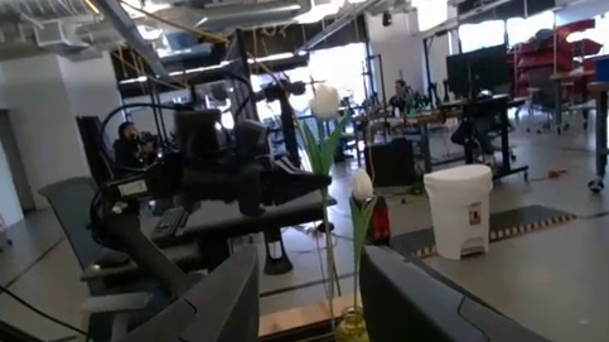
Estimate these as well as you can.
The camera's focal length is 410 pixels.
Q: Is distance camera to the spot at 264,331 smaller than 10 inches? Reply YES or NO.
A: NO
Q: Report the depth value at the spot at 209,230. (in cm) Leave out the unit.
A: 118.3
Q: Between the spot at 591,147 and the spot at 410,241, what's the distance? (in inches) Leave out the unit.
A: 136.4
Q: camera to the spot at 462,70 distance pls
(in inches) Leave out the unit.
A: 188.4
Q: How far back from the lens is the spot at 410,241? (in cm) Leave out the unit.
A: 344.7
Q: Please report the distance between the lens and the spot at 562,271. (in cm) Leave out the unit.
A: 263.3
